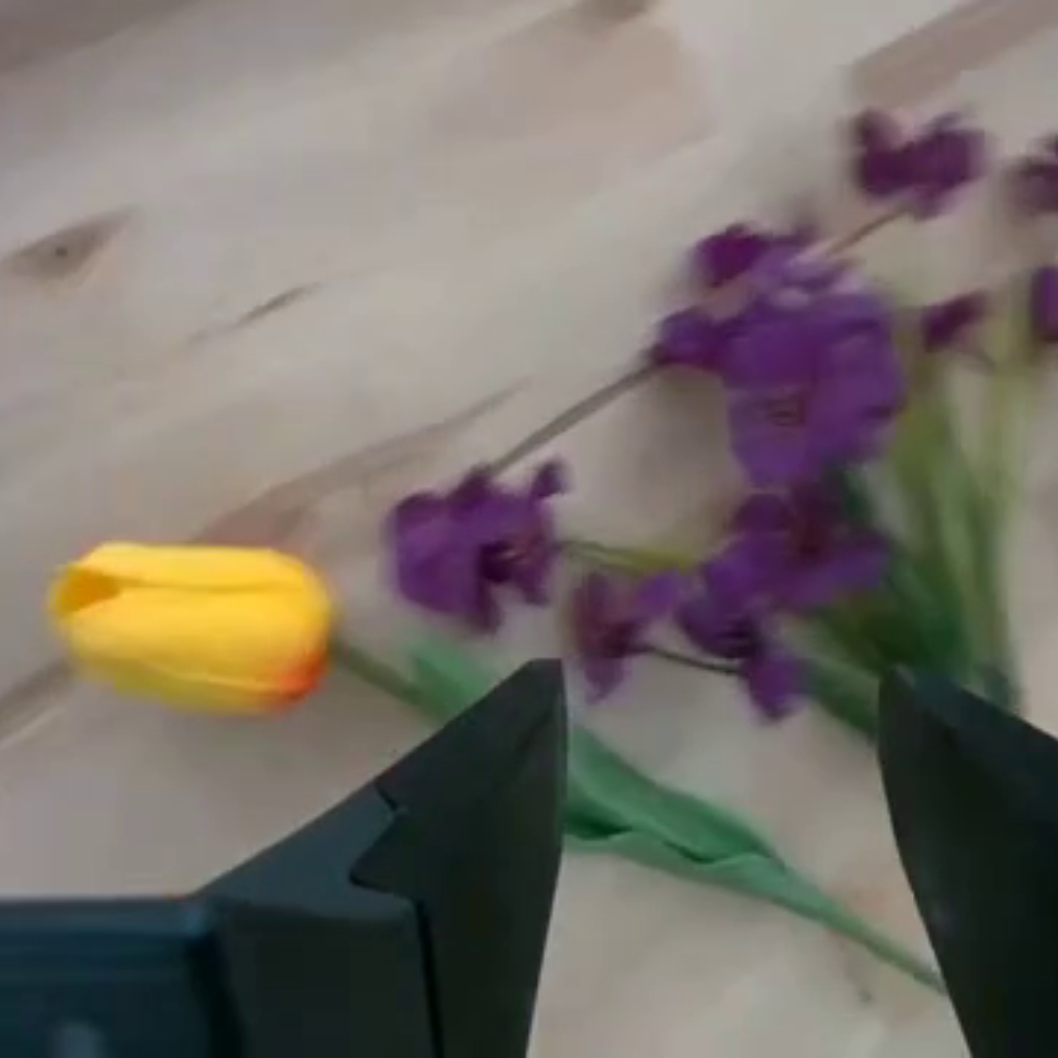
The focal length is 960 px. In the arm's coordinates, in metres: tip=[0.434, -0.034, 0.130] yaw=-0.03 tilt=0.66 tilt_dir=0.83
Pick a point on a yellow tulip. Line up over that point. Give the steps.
Yellow tulip: at (195, 624)
Going straight down, the gripper lands at: (449, 687)
Offset right in the image ≈ -0.054 m
Offset up in the image ≈ 0.011 m
Image right, in the arm's axes = (cos(yaw), sin(yaw)) = (cos(-0.03), sin(-0.03)) = (1.000, -0.030)
Image up, in the arm's axes = (-sin(yaw), cos(yaw)) = (0.030, 1.000)
Move = offset right × image right + offset up × image up = -0.054 × (1.000, -0.030) + 0.011 × (0.030, 1.000) = (-0.054, 0.013) m
Goal = tip + move = (0.434, -0.034) + (-0.054, 0.013) = (0.380, -0.021) m
Length of the move = √((-0.054)² + 0.013²) = 0.056 m
Lined up before moving (within 0.02 m)? 0.056 ≥ 0.02, so no
